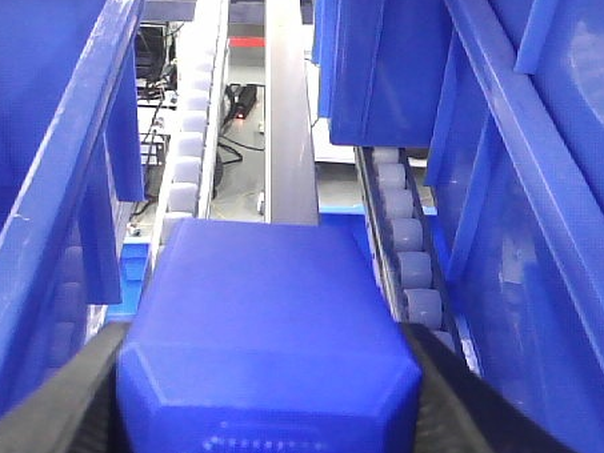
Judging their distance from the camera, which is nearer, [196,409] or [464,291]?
[196,409]

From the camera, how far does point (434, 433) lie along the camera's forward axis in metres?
0.094

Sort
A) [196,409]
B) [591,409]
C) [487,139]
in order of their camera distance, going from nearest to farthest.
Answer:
[196,409]
[591,409]
[487,139]

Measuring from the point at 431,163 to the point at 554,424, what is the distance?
24.5cm

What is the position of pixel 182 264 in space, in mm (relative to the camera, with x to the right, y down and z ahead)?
(-24, 8, 130)

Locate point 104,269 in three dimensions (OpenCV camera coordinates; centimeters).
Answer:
(-11.6, 2.5, 38.3)

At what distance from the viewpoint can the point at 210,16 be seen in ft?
2.425

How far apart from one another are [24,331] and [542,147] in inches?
8.68

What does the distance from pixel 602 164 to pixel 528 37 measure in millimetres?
88

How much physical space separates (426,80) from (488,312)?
19.9cm

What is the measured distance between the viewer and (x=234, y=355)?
9.5cm

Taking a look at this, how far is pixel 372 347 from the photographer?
0.101 m

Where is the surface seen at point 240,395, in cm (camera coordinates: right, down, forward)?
(-0.8, 2.2, 8.7)

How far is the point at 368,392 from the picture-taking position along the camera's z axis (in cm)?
9.2

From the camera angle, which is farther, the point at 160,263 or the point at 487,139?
the point at 487,139

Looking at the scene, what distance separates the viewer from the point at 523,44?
32.7 cm

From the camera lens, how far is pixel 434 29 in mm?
476

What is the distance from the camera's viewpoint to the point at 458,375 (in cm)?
10.0

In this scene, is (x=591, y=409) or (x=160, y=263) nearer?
(x=160, y=263)

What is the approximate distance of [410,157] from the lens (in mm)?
579

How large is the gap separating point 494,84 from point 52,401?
29.9 centimetres

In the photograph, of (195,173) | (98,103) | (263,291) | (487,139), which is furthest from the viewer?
(195,173)
